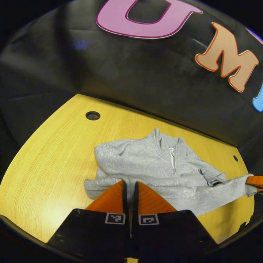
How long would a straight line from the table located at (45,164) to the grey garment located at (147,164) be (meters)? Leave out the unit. 0.268
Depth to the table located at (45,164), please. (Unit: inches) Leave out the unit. 8.6
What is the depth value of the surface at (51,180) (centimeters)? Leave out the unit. 19.7
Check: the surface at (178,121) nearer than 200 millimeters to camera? No.
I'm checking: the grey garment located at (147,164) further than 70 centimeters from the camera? No.
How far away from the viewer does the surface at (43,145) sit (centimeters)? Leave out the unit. 25.5
